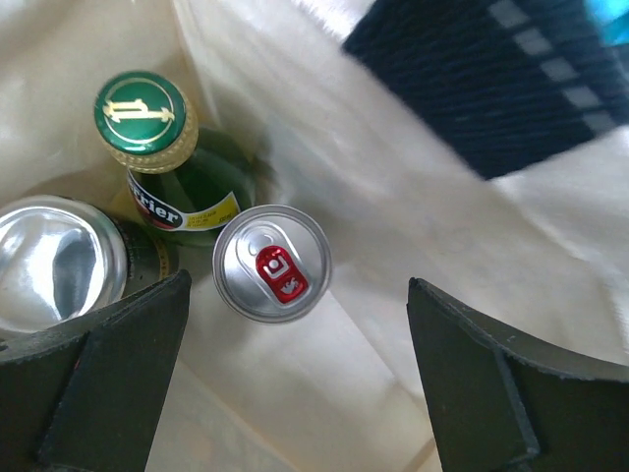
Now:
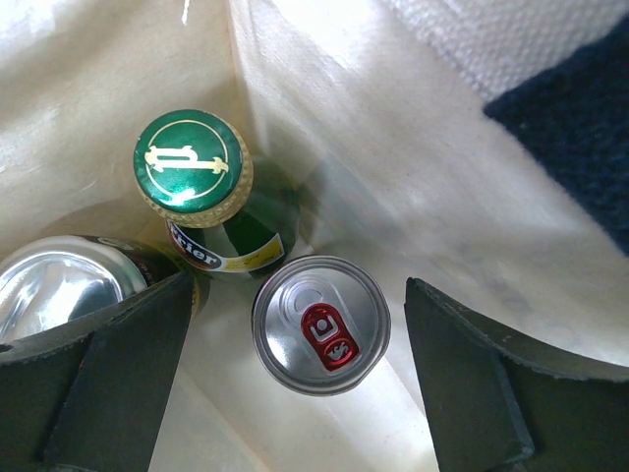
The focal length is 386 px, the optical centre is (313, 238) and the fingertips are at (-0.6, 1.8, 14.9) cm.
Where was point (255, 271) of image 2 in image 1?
[214, 229]
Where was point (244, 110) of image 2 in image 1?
[194, 84]
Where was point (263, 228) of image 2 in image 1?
[217, 186]
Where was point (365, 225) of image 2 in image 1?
[311, 181]
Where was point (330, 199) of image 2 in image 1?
[278, 159]
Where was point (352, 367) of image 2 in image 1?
[302, 299]
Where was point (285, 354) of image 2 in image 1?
[242, 291]
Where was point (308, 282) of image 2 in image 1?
[259, 228]
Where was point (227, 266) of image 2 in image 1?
[188, 224]
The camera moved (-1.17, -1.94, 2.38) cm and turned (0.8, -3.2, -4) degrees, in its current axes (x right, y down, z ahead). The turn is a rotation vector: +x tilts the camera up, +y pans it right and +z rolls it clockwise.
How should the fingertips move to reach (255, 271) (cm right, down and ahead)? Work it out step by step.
In image 1: (214, 229)
Lens distortion: small
Without the rotation = (214, 229) rotated by (-0.8, 3.2, 4) degrees = (237, 228)
Shift in y = 228 - 271 = -43 px
Pixels from centre = 228 - 238 = -10 px
Depth = (focal length * move down - pixels from centre * move ahead) / shift = (386 * (-1.94) - (-10) * 2.38) / (-43) = (-748.84 - (-23.8)) / (-43) = -725.04 / (-43) = 16.9 cm
Right of the camera = (x - centre x) * depth / focal length = (255 - 313) * 16.9 / 386 = -2.5 cm
Down from the camera = (y - centre y) * depth / focal length = (271 - 238) * 16.9 / 386 = 1.4 cm
From the fingertips = (right, down, depth) - fingertips = (-2.5, 1.4, 16.9) - (-0.6, 1.8, 14.9) = (-1.9, -0.4, 2.0) cm
Between the fingers? maybe
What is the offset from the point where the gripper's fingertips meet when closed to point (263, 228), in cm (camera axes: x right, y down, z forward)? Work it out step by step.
In image 1: (217, 186)
Lens distortion: small
Without the rotation = (217, 186) rotated by (-0.8, 3.2, 4) degrees = (243, 186)
Shift in y = 186 - 228 = -42 px
Pixels from centre = 186 - 238 = -52 px
Depth = (focal length * move down - pixels from centre * move ahead) / shift = (386 * (-1.94) - (-52) * 2.38) / (-42) = (-748.84 - (-123.76)) / (-42) = -625.08 / (-42) = 14.9 cm
Right of the camera = (x - centre x) * depth / focal length = (263 - 313) * 14.9 / 386 = -1.9 cm
Down from the camera = (y - centre y) * depth / focal length = (228 - 238) * 14.9 / 386 = -0.4 cm
From the fingertips = (right, down, depth) - fingertips = (-1.9, -0.4, 14.9) - (-0.6, 1.8, 14.9) = (-1.3, -2.2, 0.0) cm
Between the fingers? no
